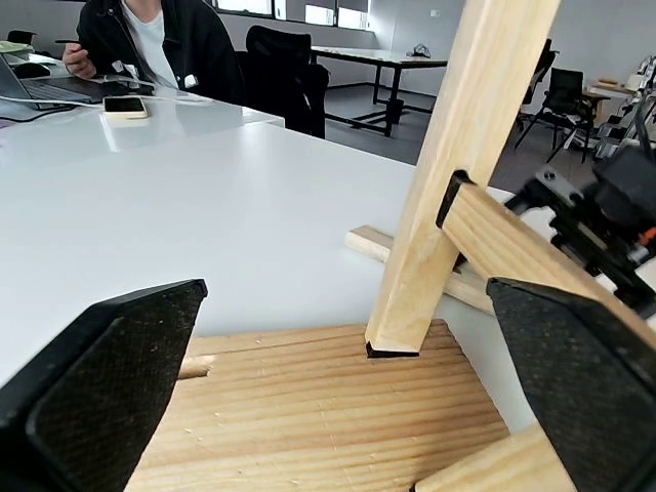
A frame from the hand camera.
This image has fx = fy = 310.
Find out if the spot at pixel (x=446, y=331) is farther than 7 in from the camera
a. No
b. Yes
b.
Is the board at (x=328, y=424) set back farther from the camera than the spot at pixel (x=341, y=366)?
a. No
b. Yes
a.
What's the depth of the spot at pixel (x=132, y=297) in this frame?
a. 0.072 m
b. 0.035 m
a.
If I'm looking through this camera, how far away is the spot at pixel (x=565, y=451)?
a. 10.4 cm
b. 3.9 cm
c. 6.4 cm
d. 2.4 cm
c.
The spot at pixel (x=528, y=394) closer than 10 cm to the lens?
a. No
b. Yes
b.
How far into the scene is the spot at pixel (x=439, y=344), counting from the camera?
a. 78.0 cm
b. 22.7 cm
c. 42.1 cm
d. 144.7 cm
b.
